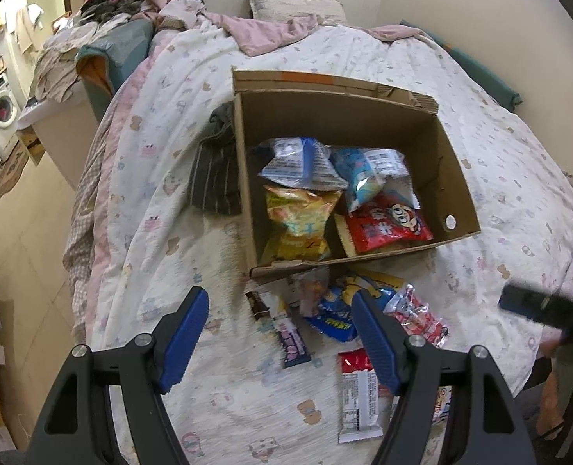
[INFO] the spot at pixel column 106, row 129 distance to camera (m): 0.288
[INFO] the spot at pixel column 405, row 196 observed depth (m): 0.252
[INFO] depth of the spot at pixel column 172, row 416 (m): 0.166
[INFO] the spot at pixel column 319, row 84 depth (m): 0.382
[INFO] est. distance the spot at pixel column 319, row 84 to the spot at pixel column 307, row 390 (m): 0.470
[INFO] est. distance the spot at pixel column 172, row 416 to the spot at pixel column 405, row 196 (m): 0.347
